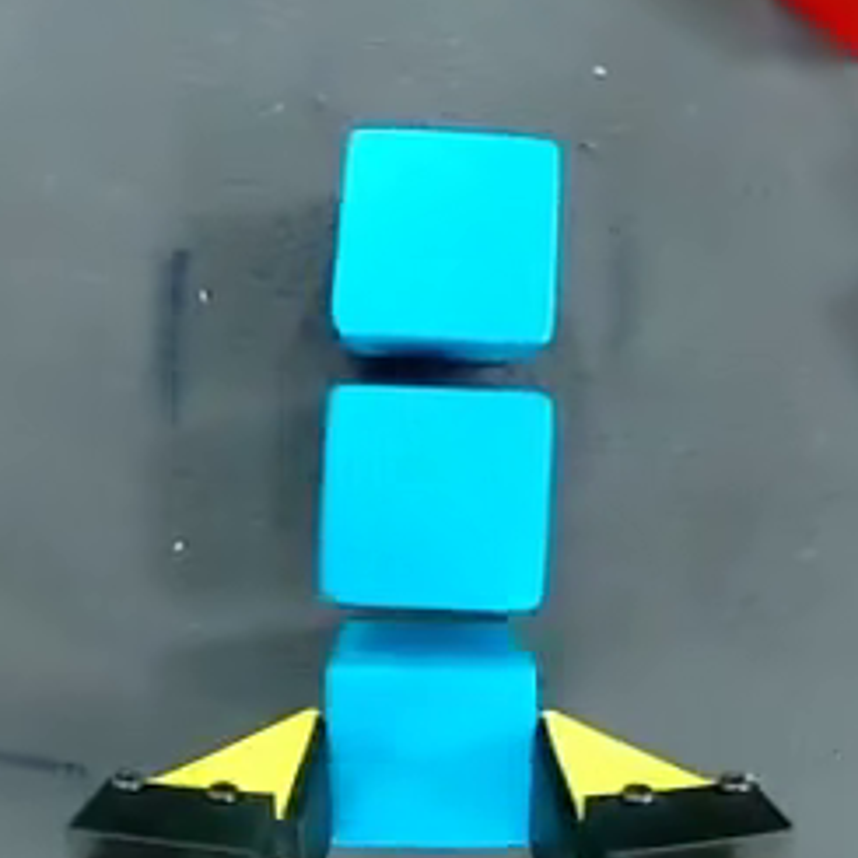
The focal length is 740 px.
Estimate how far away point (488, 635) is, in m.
0.110
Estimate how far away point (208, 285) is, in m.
0.127
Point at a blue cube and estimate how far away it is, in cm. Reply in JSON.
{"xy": [446, 243], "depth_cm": 9.7}
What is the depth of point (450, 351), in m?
0.108
